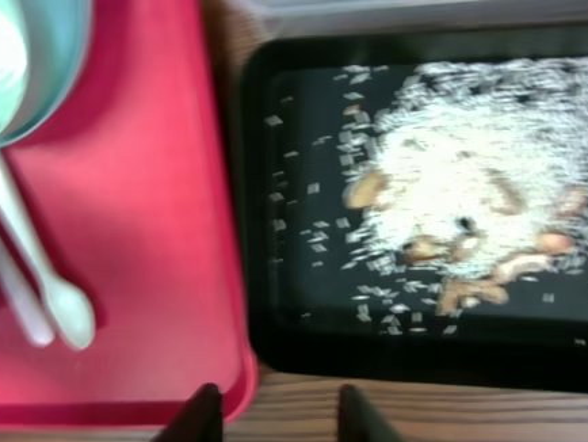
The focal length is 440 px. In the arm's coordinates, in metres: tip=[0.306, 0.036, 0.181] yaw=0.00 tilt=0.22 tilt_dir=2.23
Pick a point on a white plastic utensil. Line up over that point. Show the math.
White plastic utensil: at (64, 298)
Going straight down, the gripper lands at: (321, 225)
Offset right in the image ~ -0.180 m
Offset up in the image ~ -0.058 m
Image right, in the arm's axes = (cos(yaw), sin(yaw)) = (cos(0.00), sin(0.00)) = (1.000, 0.000)
Image up, in the arm's axes = (-sin(yaw), cos(yaw)) = (0.000, 1.000)
Move = offset right * image right + offset up * image up = -0.180 * (1.000, 0.000) + (-0.058) * (0.000, 1.000) = (-0.180, -0.058) m
Target = tip + move = (0.306, 0.036) + (-0.180, -0.058) = (0.126, -0.022) m
Length of the move = sqrt((-0.180)**2 + (-0.058)**2) = 0.189 m
Lined up to begin with (within 0.02 m)? 0.189 >= 0.02, so no
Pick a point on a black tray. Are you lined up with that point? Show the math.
Black tray: at (514, 347)
Going straight down, the gripper lands at: (321, 225)
Offset right in the image ~ 0.122 m
Offset up in the image ~ -0.074 m
Image right, in the arm's axes = (cos(yaw), sin(yaw)) = (cos(0.00), sin(0.00)) = (1.000, 0.000)
Image up, in the arm's axes = (-sin(yaw), cos(yaw)) = (0.000, 1.000)
Move = offset right * image right + offset up * image up = 0.122 * (1.000, 0.000) + (-0.074) * (0.000, 1.000) = (0.122, -0.074) m
Target = tip + move = (0.306, 0.036) + (0.122, -0.074) = (0.428, -0.038) m
Length of the move = sqrt(0.122**2 + (-0.074)**2) = 0.143 m
Lined up (within 0.02 m)? 0.143 >= 0.02, so no
